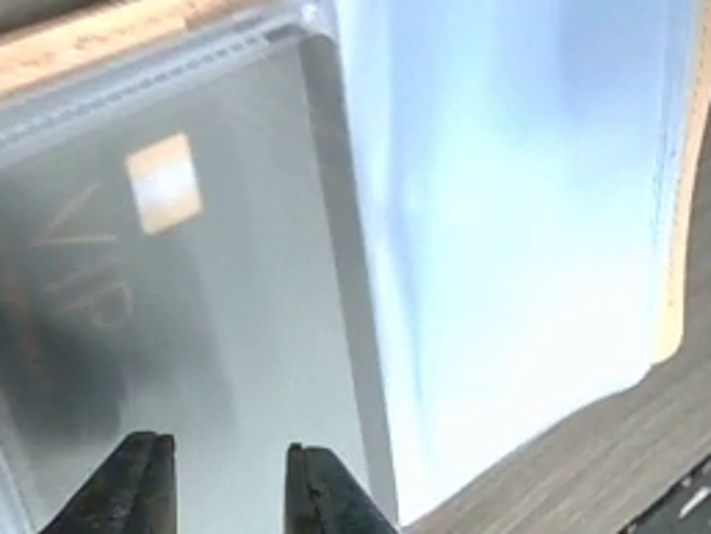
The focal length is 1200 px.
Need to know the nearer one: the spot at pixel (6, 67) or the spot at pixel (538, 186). spot at pixel (6, 67)
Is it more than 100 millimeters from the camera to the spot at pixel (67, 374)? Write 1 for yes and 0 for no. 1
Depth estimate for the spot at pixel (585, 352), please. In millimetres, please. 215
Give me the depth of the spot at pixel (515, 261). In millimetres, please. 191
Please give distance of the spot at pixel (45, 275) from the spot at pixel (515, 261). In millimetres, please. 82
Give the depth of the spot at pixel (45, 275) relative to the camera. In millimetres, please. 137
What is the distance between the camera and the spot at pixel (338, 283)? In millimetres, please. 167
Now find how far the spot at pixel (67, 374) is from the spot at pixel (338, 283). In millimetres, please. 42
